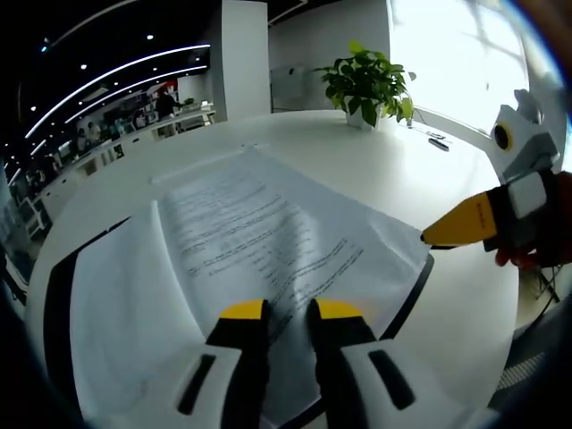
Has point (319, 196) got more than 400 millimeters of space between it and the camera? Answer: No.
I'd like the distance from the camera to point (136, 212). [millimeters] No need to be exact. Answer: 232
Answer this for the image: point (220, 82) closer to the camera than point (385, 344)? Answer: No.
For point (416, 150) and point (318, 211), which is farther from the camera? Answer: point (416, 150)
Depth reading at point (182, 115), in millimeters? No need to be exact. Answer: 2148
